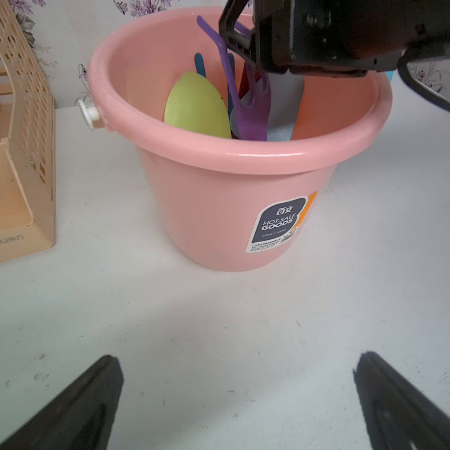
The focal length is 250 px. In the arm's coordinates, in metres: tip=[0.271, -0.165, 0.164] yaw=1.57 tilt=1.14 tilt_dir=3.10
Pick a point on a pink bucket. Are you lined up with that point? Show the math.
Pink bucket: pixel (236, 191)
Spot straight below the gripper: (226, 405)
Offset right in the image ≈ -0.002 m
Offset up in the image ≈ 0.096 m
Image right, in the arm's axes = (cos(yaw), sin(yaw)) = (cos(1.57), sin(1.57)) = (0.001, 1.000)
Image up, in the arm's axes = (-sin(yaw), cos(yaw)) = (-1.000, 0.001)
Move = offset right · image right + offset up · image up = -0.002 · (0.001, 1.000) + 0.096 · (-1.000, 0.001) = (-0.096, -0.002) m
Goal = tip + move = (0.271, -0.165) + (-0.096, -0.002) = (0.175, -0.167) m
Length of the move = √((-0.096)² + (-0.002)²) = 0.096 m
Lined up (within 0.02 m)? 0.096 ≥ 0.02, so no
